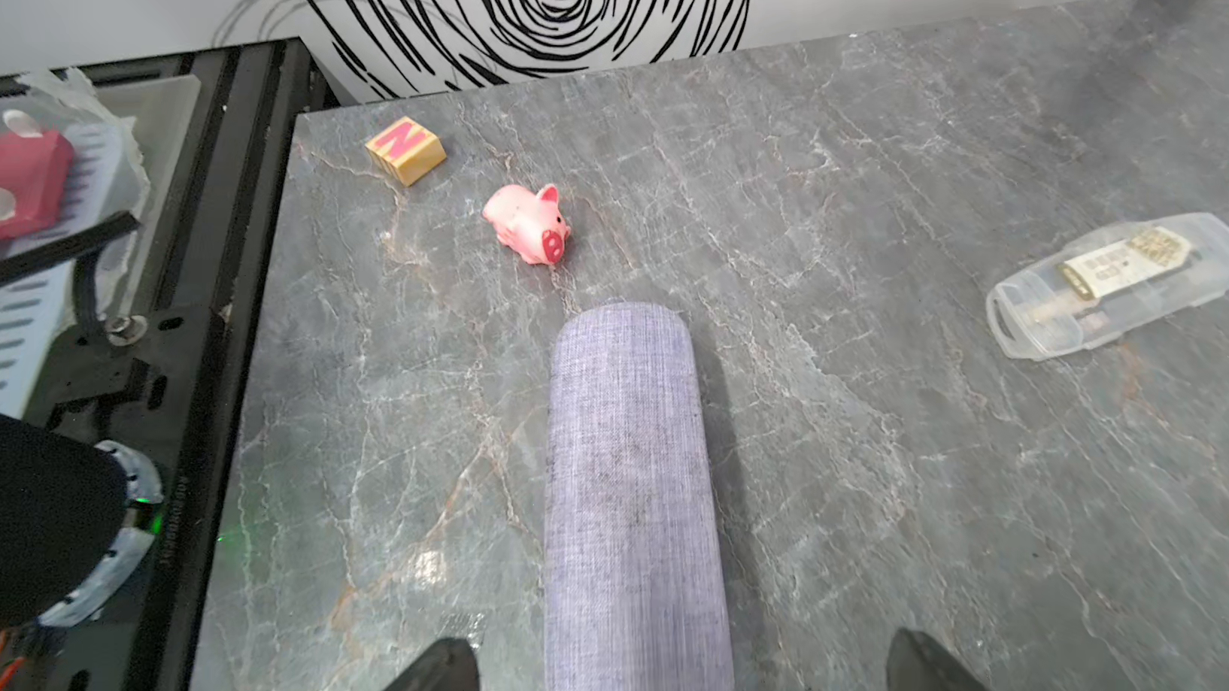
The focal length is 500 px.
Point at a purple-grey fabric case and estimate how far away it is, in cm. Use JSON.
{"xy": [629, 531], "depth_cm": 17.3}
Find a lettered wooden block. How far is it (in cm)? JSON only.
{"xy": [406, 150], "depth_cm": 28.8}
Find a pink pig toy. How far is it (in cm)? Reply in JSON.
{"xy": [530, 223], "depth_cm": 24.5}
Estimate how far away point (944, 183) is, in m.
0.297
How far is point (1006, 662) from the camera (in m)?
0.188
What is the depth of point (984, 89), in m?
0.335
